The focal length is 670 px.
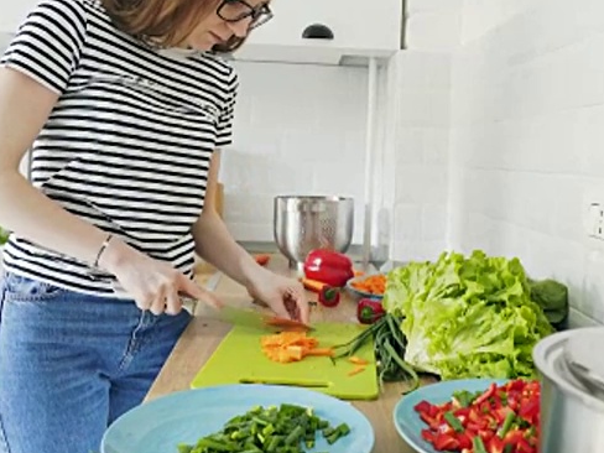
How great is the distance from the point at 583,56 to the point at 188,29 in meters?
0.62

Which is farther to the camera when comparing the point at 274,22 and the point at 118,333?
the point at 274,22

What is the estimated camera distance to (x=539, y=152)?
1200 millimetres

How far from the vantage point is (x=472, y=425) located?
2.20 ft

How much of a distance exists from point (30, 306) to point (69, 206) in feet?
0.50

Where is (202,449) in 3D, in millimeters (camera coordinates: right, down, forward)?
(-91, 205, 635)

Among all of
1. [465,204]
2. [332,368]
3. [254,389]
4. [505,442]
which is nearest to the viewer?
[505,442]

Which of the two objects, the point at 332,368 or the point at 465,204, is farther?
the point at 465,204

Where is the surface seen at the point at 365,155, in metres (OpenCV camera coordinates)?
(0.20, -0.23, 2.10)

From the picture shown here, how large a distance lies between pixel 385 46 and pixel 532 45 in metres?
0.61

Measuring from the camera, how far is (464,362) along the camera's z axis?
2.96ft

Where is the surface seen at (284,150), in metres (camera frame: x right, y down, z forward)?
(-0.05, -0.24, 2.10)

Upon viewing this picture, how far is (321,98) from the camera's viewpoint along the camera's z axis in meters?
2.07

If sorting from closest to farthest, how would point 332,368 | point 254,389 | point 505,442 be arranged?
point 505,442 < point 254,389 < point 332,368

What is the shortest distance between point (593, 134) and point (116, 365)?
0.81m

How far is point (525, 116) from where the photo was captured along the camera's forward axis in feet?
4.15

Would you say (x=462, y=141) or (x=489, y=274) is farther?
(x=462, y=141)

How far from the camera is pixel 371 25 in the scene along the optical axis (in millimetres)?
1759

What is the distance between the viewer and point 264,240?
2131 millimetres

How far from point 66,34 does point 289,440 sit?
624 mm

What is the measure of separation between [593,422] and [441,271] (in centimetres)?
67

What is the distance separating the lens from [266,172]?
210cm

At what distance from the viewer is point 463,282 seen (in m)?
0.97
